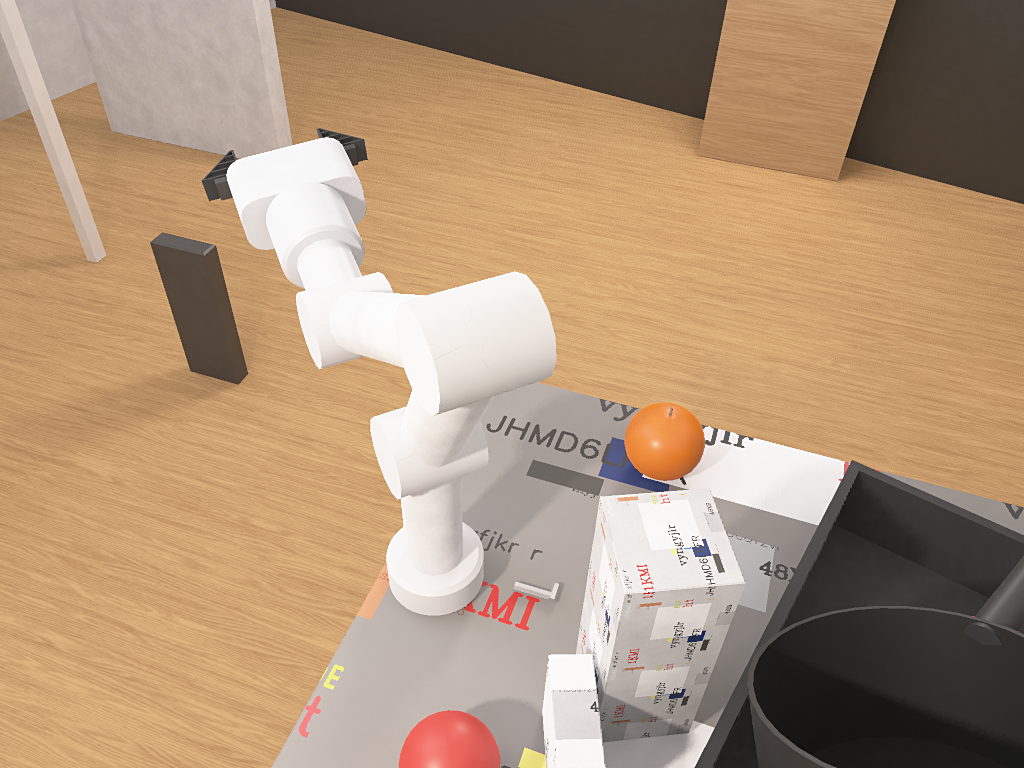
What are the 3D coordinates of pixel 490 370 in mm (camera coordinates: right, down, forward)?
(-11, -7, 409)

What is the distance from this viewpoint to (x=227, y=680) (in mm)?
1393

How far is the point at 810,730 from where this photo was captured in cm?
53.5

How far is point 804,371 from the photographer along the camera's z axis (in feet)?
6.595

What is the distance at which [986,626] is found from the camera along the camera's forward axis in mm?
491

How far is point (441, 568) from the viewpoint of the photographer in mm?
648

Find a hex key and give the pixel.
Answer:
(539, 592)

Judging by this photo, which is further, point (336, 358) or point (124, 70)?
point (124, 70)

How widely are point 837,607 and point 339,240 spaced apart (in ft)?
1.643

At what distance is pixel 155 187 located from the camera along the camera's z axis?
2.555m

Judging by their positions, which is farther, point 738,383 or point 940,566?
point 738,383

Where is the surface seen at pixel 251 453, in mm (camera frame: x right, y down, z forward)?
(-552, 147, 1767)

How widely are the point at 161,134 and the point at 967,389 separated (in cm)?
250.3

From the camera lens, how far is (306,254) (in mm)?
657

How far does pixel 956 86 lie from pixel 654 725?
2.580m

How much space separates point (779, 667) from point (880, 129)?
8.636 feet

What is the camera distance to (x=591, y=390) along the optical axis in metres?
1.940

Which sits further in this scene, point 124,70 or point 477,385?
point 124,70
